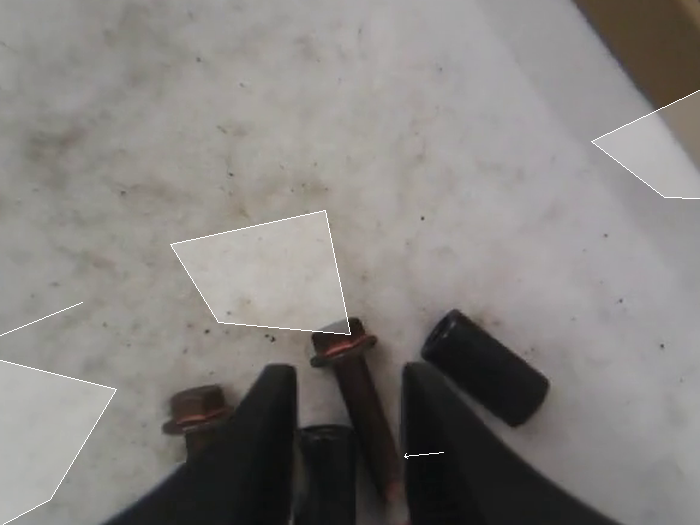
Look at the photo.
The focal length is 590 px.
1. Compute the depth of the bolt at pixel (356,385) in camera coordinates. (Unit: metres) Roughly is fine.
0.17
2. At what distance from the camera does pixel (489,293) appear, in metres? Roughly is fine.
0.19
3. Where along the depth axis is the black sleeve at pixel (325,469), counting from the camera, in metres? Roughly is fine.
0.16
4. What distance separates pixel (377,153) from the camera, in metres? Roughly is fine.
0.19
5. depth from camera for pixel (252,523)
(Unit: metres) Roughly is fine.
0.07
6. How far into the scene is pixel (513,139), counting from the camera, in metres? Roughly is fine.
0.19
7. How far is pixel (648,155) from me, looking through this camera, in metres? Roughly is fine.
0.19
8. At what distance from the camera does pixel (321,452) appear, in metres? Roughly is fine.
0.16
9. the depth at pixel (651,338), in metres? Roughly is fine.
0.19
